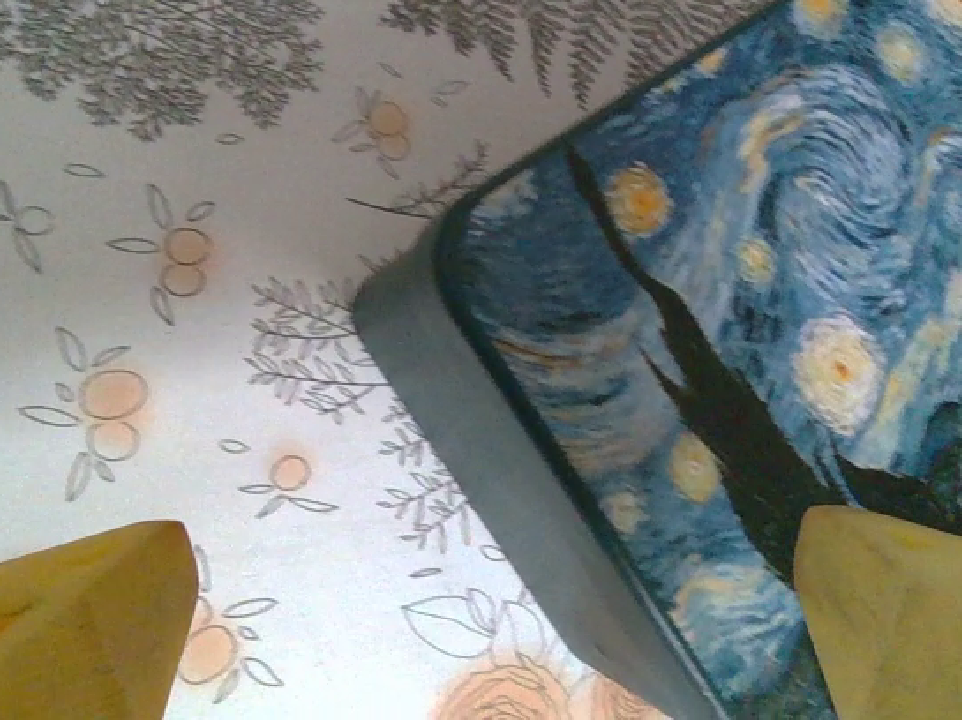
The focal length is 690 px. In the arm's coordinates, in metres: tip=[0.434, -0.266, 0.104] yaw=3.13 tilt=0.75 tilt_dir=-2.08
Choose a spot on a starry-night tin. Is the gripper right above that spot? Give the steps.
Starry-night tin: at (758, 315)
Spot straight below the gripper: (353, 498)
Error right in the picture ~ 0.057 m
Error up in the picture ~ 0.037 m
Picture right, in the arm's axes = (cos(yaw), sin(yaw)) = (cos(3.13), sin(3.13)) = (-1.000, 0.012)
Picture up, in the arm's axes = (-sin(yaw), cos(yaw)) = (-0.012, -1.000)
Move = error right * picture right + error up * picture up = 0.057 * (-1.000, 0.012) + 0.037 * (-0.012, -1.000) = (-0.057, -0.036) m
Goal = tip + move = (0.434, -0.266) + (-0.057, -0.036) = (0.377, -0.302) m
Length of the move = sqrt((-0.057)**2 + (-0.036)**2) = 0.067 m
Lined up (within 0.02 m)? 0.067 >= 0.02, so no
